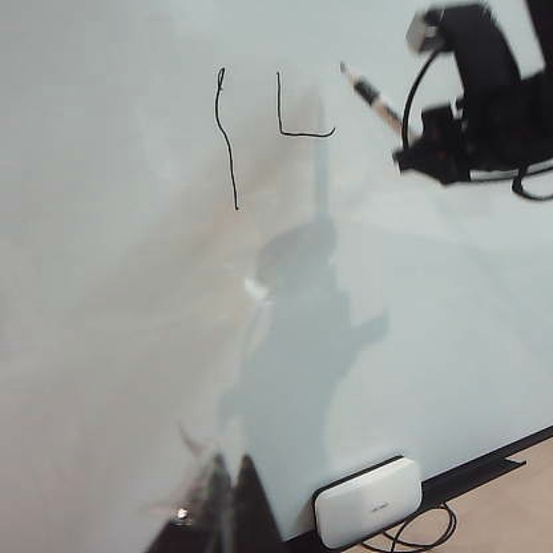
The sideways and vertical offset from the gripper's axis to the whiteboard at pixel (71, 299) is 176 millimeters left and 214 millimeters down.
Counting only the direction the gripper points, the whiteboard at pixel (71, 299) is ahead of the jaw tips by 353 millimeters.
